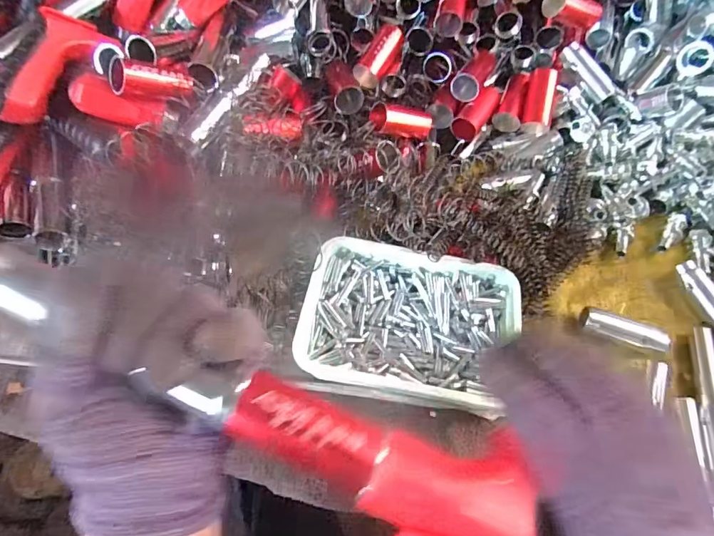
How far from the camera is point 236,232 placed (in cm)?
42.6

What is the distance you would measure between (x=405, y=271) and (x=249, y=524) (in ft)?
0.972

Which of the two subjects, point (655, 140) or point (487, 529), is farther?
point (655, 140)

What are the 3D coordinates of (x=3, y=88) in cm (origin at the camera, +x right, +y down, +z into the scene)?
(-29.9, -15.2, 38.4)

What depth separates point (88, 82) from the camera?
15.24 inches

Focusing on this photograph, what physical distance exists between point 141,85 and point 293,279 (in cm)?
21.1

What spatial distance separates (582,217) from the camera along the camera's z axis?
1.484ft

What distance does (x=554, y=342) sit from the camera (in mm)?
409

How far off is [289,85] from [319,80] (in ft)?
0.146

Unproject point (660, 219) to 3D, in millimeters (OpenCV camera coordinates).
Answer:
(323, -51, 481)

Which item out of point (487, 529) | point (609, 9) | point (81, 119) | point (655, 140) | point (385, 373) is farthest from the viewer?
point (609, 9)

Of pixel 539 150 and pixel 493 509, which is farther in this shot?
pixel 539 150

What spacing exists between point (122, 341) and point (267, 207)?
27.2 centimetres

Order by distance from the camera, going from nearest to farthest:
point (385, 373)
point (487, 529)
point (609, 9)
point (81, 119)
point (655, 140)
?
point (487, 529) → point (385, 373) → point (81, 119) → point (655, 140) → point (609, 9)

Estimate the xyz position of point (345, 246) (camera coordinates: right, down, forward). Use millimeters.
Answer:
(-11, -19, 406)

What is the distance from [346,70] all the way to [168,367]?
40.1cm

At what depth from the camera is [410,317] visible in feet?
1.301

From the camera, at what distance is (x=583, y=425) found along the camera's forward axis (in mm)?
188

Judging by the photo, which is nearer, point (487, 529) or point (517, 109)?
point (487, 529)

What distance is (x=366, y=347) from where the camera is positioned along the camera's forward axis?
0.379 metres

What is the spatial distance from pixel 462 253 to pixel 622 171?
0.212 metres

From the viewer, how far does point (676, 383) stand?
0.390 metres

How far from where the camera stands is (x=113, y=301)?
0.177m
